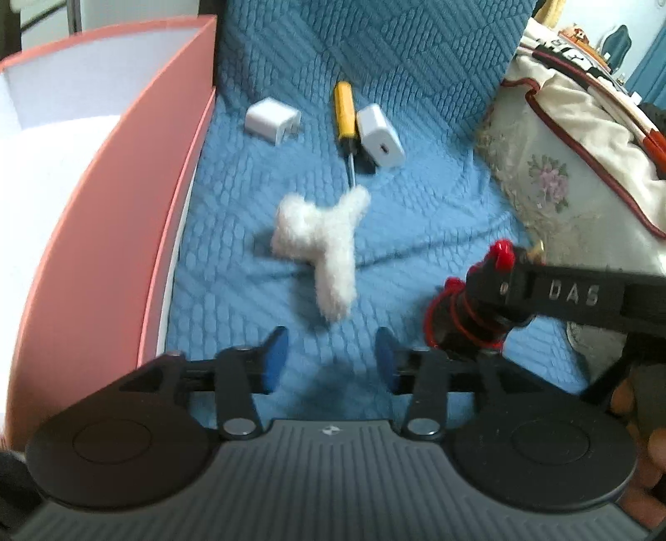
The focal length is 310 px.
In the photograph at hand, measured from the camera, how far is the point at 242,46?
0.839 ft

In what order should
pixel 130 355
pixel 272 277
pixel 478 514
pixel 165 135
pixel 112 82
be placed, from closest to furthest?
1. pixel 478 514
2. pixel 130 355
3. pixel 165 135
4. pixel 272 277
5. pixel 112 82

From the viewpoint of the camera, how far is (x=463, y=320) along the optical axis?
0.633 ft

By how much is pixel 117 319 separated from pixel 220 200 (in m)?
0.15

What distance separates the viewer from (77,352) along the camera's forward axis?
2.89 inches

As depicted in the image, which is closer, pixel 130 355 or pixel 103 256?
pixel 103 256

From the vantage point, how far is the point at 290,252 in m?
0.21

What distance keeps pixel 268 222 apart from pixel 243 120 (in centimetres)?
14.7

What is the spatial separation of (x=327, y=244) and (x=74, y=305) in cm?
14.7

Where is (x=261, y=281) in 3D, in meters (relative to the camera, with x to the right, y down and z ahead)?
(-0.049, 0.012, 0.211)

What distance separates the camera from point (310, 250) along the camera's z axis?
7.99 inches

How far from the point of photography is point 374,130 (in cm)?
28.1

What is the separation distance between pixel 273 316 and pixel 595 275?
0.587ft

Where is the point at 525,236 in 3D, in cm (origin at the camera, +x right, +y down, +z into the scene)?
(22.9, -3.2, 32.3)

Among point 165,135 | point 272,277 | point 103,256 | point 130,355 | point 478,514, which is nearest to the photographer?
point 478,514

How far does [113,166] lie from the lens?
0.324 ft

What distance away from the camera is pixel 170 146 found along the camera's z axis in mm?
176

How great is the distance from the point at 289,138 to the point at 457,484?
324 mm

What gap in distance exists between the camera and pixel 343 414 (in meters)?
0.17

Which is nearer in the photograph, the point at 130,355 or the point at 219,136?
the point at 130,355

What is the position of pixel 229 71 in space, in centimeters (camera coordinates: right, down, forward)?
(-11.2, -20.6, 27.8)

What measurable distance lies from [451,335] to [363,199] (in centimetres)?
11.7

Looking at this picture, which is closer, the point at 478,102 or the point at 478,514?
the point at 478,514
